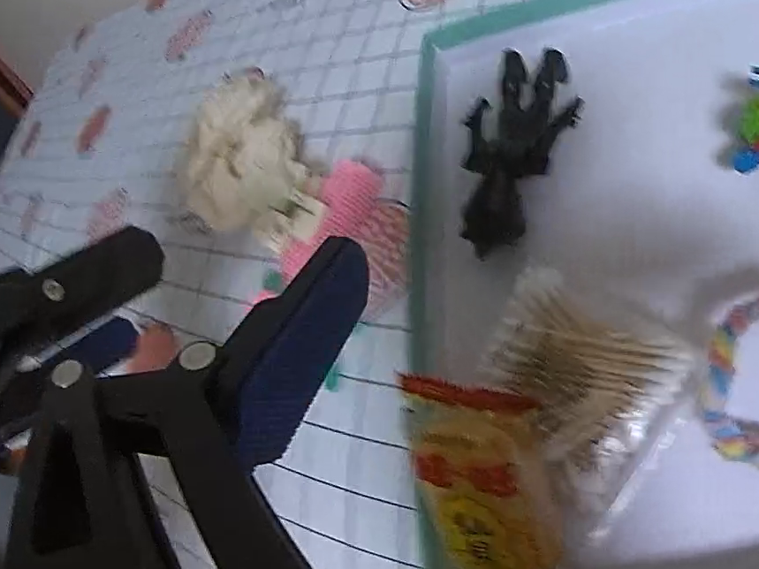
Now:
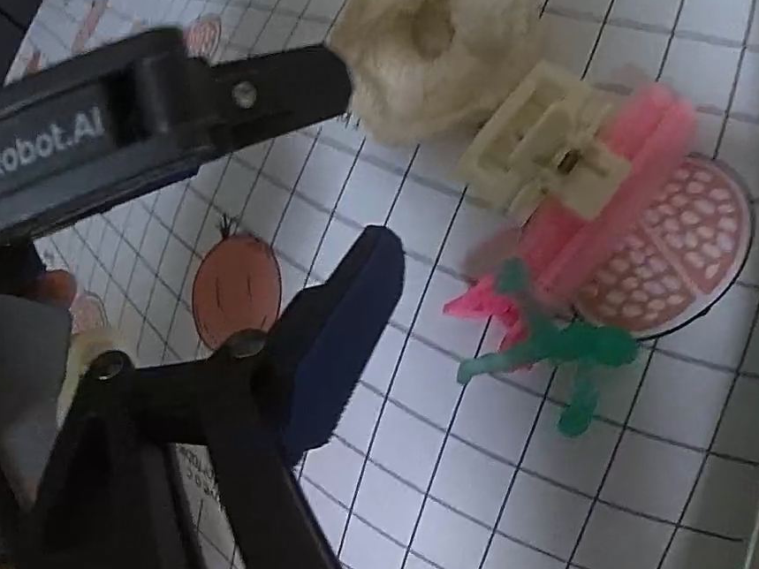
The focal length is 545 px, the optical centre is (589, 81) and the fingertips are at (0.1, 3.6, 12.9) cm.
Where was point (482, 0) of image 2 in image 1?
[259, 137]
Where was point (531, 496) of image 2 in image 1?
[321, 443]
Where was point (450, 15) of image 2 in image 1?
[245, 150]
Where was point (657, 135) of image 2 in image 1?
[346, 190]
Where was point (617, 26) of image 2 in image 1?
[341, 135]
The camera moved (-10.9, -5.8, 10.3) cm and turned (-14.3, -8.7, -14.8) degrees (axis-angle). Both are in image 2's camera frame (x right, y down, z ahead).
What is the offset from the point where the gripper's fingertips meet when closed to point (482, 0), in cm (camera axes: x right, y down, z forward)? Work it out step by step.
Same point in image 1: (259, 137)
Lens distortion: too large to triangulate
Depth by eye ~ 20.5 cm
Right of the camera = (x - centre x) * depth / focal length = (482 - 589) * 20.5 / 545 = -4.0 cm
Down from the camera = (y - centre y) * depth / focal length = (0 - 81) * 20.5 / 545 = -3.0 cm
From the fingertips = (right, down, depth) - fingertips = (-4.0, -3.0, 20.5) - (0.1, 3.6, 12.9) = (-4.1, -6.6, 7.6) cm
Between the fingers? no
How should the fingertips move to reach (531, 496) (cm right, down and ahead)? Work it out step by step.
Same point in image 1: (321, 443)
Lens distortion: significant, but it mostly cancels in the depth
Without the rotation = (321, 443) rotated by (14.3, 8.7, 14.8) degrees = (385, 202)
Shift in y = 202 - 496 = -294 px
Pixels from centre = 202 - 81 = 121 px
Depth = (focal length * move down - pixels from centre * move ahead) / shift = (545 * (-5.8) - 121 * 10.3) / (-294) = (-3161 - 1246.3) / (-294) = -4407.3 / (-294) = 15.0 cm
Right of the camera ~ -2.0 cm
Down from the camera ~ 14.6 cm
From the fingertips = (right, down, depth) - fingertips = (-2.0, 14.6, 15.0) - (0.1, 3.6, 12.9) = (-2.1, 11.0, 2.1) cm
Between the fingers? no
